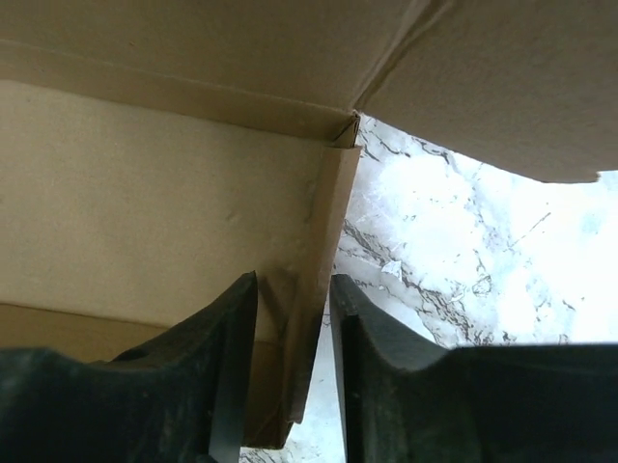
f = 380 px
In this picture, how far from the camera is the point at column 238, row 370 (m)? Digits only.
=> 0.106
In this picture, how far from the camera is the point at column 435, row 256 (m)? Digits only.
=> 0.167
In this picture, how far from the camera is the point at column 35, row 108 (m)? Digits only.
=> 0.140
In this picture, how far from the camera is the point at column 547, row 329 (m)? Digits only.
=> 0.180
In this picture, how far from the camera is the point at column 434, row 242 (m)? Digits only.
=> 0.165
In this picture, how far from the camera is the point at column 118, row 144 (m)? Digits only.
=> 0.144
